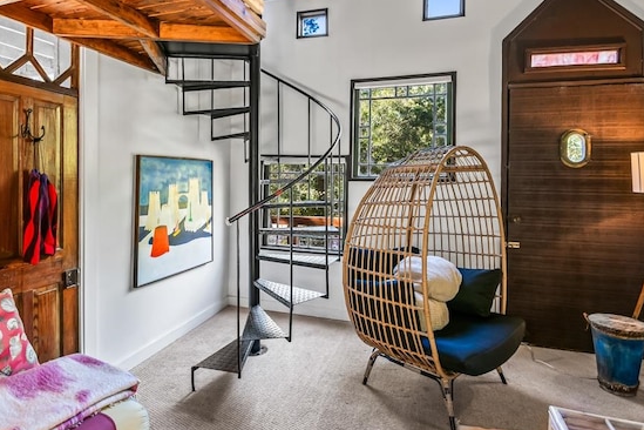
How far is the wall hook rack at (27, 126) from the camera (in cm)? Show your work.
Opposite edges: (32, 109), (32, 143)
Physical size ≈ 20.4 cm
Size in pixels = 143 - 109 = 34 px
Focal length ≈ 360 px
Distance from the camera = focal length · physical size / size in pixels = 360 · 20.4 / 34 = 216.0 cm
